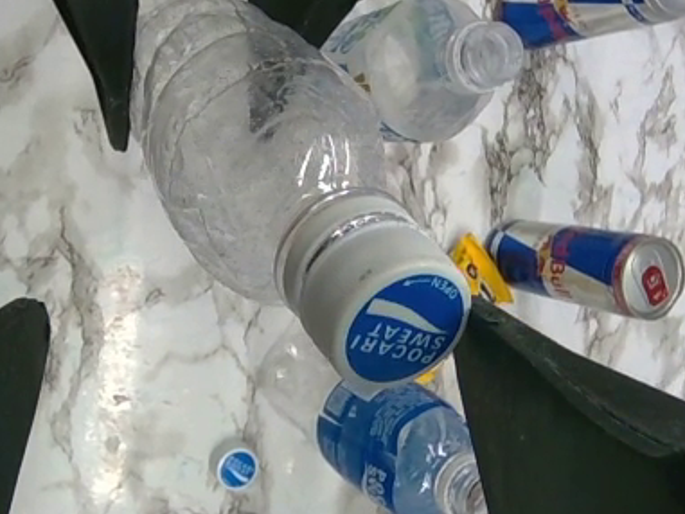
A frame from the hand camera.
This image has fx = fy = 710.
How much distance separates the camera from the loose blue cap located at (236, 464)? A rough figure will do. about 47 centimeters
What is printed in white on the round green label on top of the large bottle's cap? The label is actually blue, not green, and it reads "Pocari Sweat" and "Open".
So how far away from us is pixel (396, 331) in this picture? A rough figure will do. about 13 centimeters
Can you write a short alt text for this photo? Dark gripper fingers surround a clear capped plastic bottle above a marble-patterned surface scattered with other bottles and drink cans.
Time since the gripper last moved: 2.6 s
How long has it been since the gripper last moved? 2.6 seconds
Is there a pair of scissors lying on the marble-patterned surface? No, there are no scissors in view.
